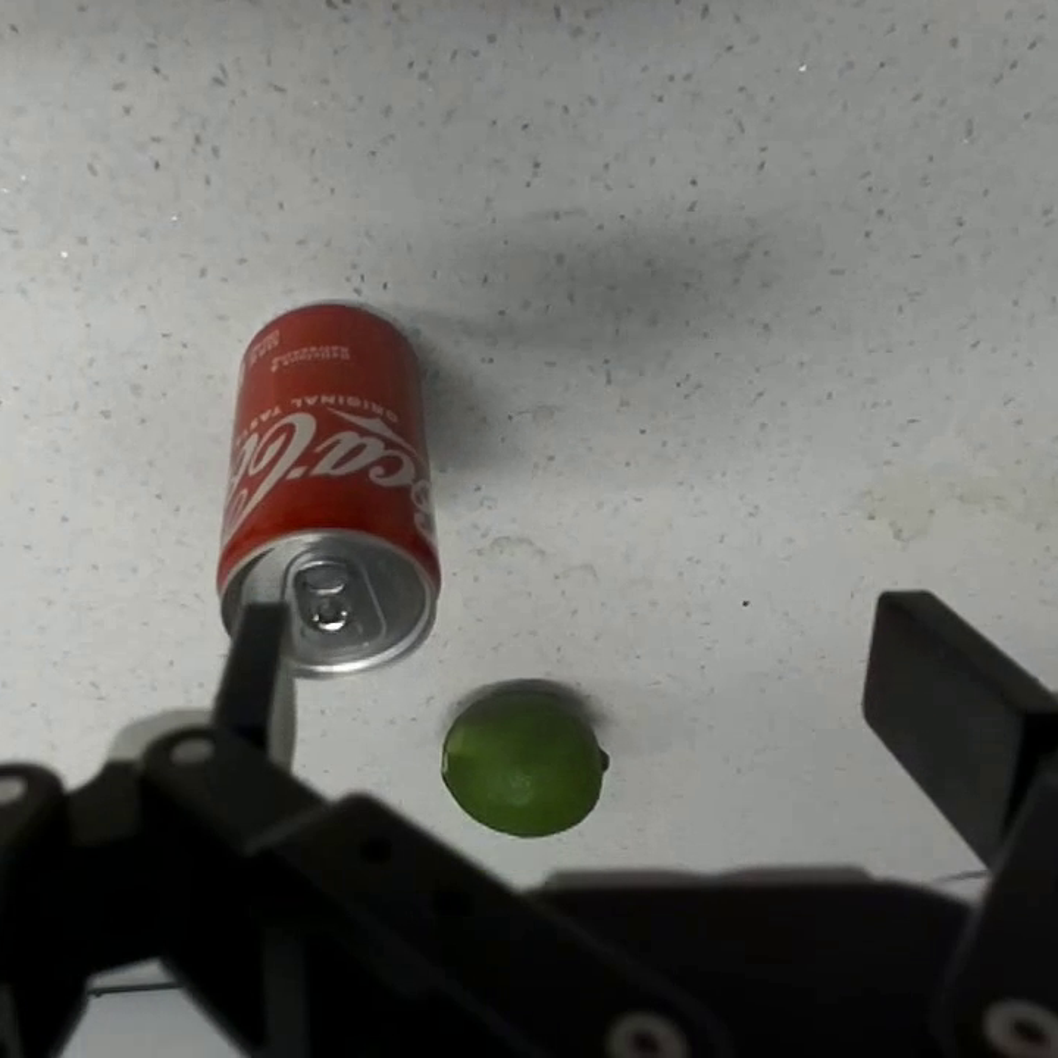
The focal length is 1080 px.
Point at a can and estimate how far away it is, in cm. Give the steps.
Location: (328, 428)
Edge pixels: (228, 489), (431, 489)
Size in pixels = 431 - 228 = 203 px
Physical size ≈ 5.3 cm
Distance = focal length * physical size / size in pixels = 1080 * 5.3 / 203 = 28.2 cm
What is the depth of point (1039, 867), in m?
0.088
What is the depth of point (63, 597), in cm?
40.6
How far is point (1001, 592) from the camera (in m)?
0.412
